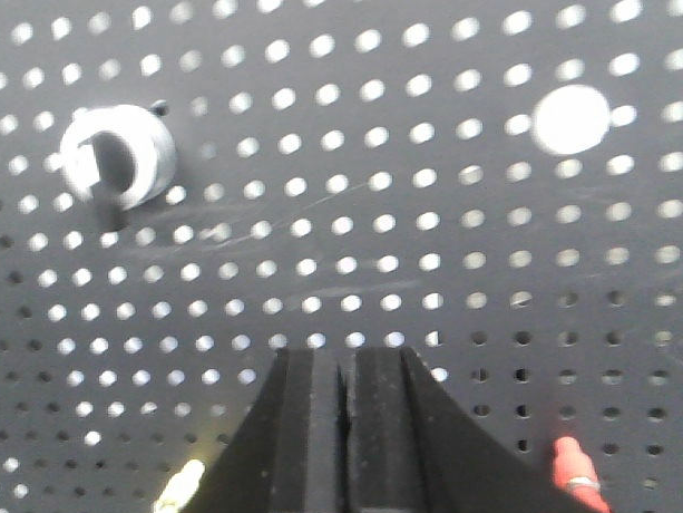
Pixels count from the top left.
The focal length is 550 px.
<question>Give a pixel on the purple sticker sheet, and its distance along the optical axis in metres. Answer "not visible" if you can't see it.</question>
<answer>not visible</answer>
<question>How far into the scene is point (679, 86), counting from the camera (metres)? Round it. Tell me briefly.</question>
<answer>0.18 m, roughly.</answer>
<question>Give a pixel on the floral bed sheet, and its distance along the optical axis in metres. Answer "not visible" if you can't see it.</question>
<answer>not visible</answer>
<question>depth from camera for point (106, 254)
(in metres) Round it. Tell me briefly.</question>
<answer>I'd estimate 0.24 m.</answer>
